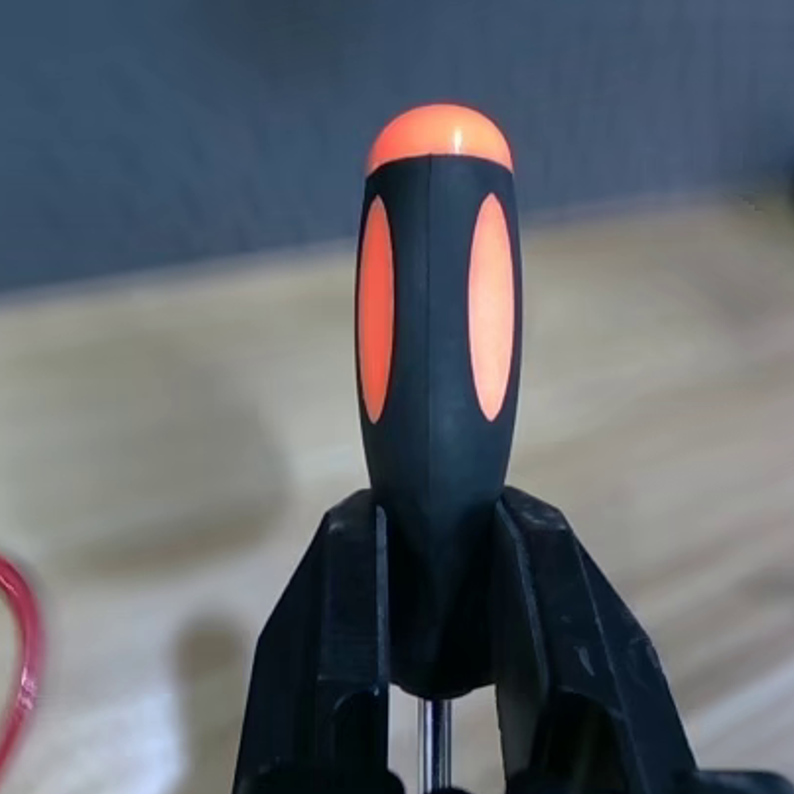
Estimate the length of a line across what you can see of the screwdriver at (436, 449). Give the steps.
Real size ≈ 2.1 cm
Opposite edges: (367, 449), (509, 449)
Size in the image = 509 - 367 = 142 px
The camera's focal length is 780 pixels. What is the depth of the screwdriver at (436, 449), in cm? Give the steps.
Depth = focal length × real size / size in the image = 780 × 2.1 / 142 = 11.5 cm
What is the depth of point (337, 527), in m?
0.107
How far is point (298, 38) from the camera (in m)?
0.246
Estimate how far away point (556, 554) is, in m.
0.100
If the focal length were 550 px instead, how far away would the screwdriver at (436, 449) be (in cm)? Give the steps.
Depth = focal length × real size / size in the image = 550 × 2.1 / 142 = 8.1 cm
